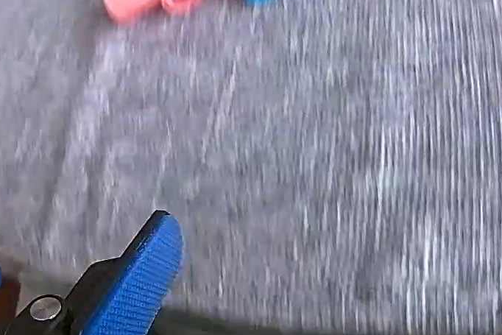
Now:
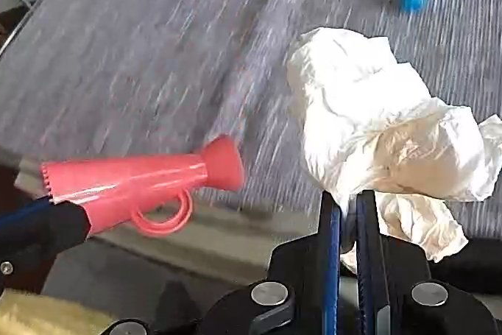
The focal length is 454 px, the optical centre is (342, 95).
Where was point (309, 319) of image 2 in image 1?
on the gripper
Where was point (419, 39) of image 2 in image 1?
[264, 41]
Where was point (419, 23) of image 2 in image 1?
[266, 16]
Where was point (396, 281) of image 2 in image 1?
on the gripper
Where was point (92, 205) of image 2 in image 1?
moved
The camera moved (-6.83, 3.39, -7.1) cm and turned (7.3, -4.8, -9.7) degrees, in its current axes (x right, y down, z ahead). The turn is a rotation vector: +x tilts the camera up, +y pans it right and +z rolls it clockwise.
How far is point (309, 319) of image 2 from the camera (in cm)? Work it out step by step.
In image 1: it moves with the camera, so can't triangulate
Depth by eye: about 7.5 cm
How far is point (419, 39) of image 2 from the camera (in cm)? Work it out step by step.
In image 1: (264, 41)
Lens distortion: small
With the camera's turn undone = (264, 41) rotated by (-7.3, 4.8, 9.7) degrees = (308, 90)
Disparity in x = 308 - 419 = -111 px
Pixels from centre = 308 - 342 = -34 px
Depth = (focal length * move right - pixels from centre * move ahead) / disparity = (454 * (-6.83) - (-34) * (-7.1)) / (-111) = (-3100.82 - 241.4) / (-111) = -3342.22 / (-111) = 30.1 cm
